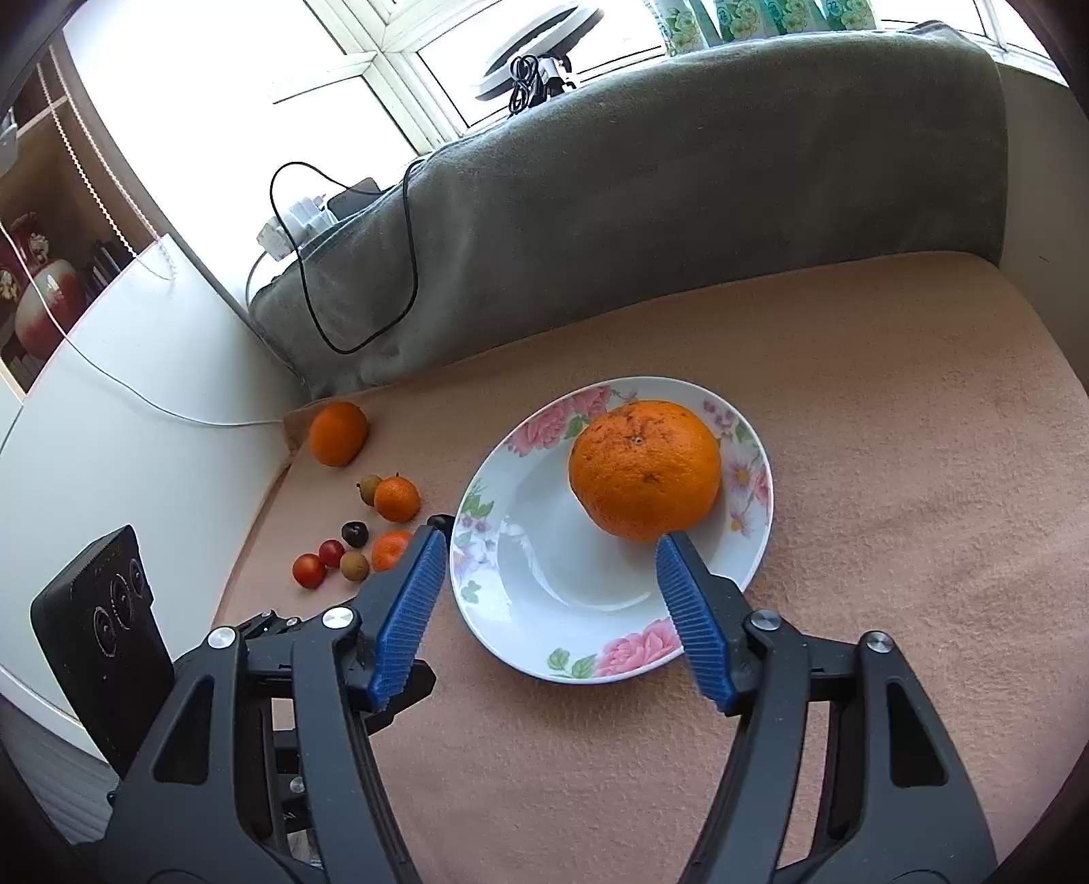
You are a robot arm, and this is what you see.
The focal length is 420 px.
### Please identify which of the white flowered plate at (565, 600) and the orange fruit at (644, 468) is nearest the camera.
The orange fruit.

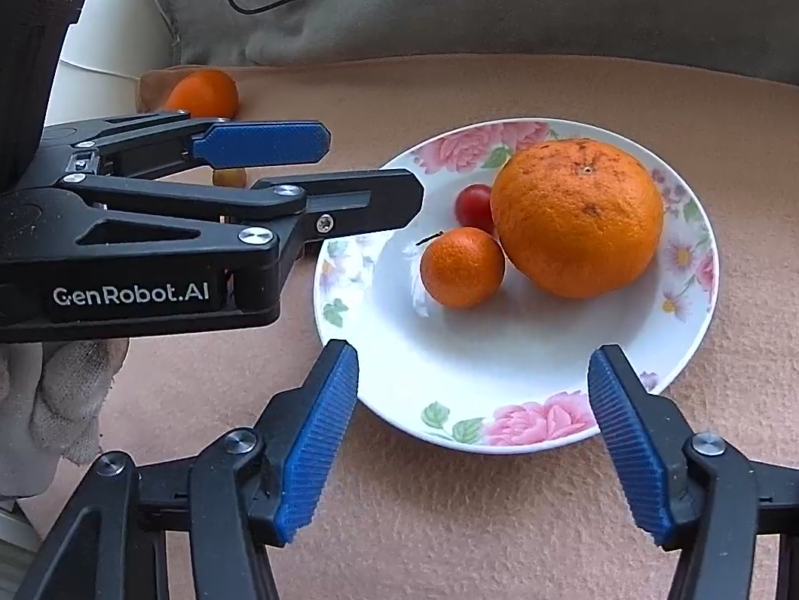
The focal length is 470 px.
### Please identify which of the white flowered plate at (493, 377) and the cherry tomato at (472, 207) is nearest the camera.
The white flowered plate.

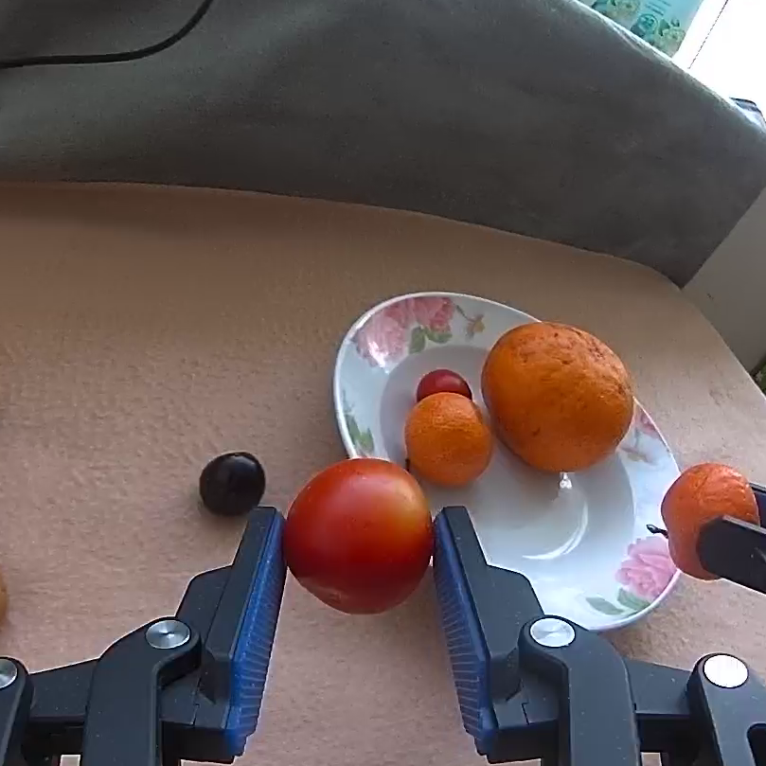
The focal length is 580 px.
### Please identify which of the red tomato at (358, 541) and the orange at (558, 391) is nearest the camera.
The red tomato.

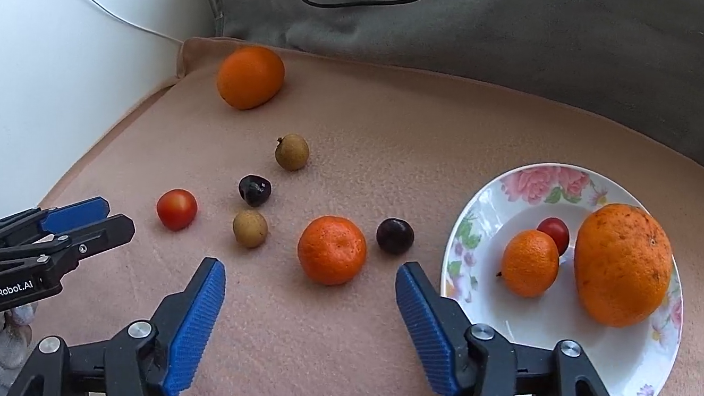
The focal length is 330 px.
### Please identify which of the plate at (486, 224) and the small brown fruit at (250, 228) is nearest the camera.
The plate.

